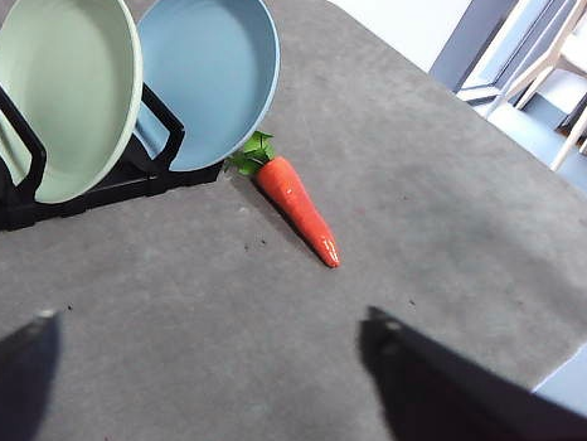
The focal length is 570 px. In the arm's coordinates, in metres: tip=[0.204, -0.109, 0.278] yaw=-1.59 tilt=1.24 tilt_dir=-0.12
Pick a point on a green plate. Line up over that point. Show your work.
Green plate: at (66, 57)
Where the gripper would land: below the image
Error right in the image ≈ -0.091 m
Error up in the image ≈ 0.399 m
Image right, in the arm's axes = (cos(yaw), sin(yaw)) = (cos(-1.59), sin(-1.59)) = (-0.019, -1.000)
Image up, in the arm's axes = (-sin(yaw), cos(yaw)) = (1.000, -0.019)
Move = error right × image right + error up × image up = -0.091 × (-0.019, -1.000) + 0.399 × (1.000, -0.019) = (0.401, 0.083) m
Target = tip + move = (0.204, -0.109) + (0.401, 0.083) = (0.605, -0.026) m
Distance to move = √(0.401² + 0.083²) = 0.409 m
Lined up before moving (within 0.02 m)? 0.409 ≥ 0.02, so no
